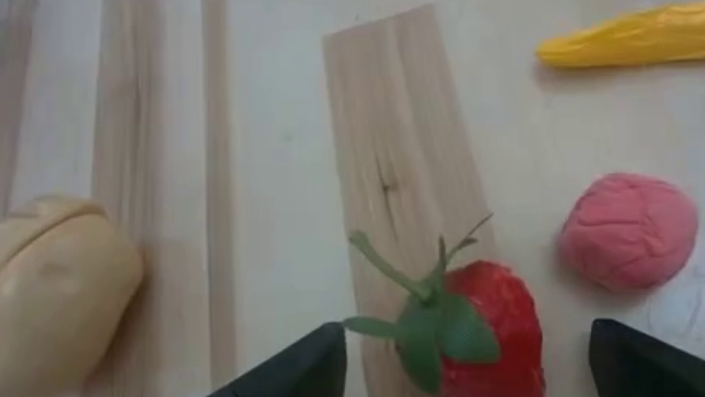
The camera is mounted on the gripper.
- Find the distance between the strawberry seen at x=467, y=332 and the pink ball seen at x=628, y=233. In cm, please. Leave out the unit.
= 4.0
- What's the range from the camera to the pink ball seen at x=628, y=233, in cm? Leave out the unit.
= 10.1
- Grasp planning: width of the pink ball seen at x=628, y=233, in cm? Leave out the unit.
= 2.5
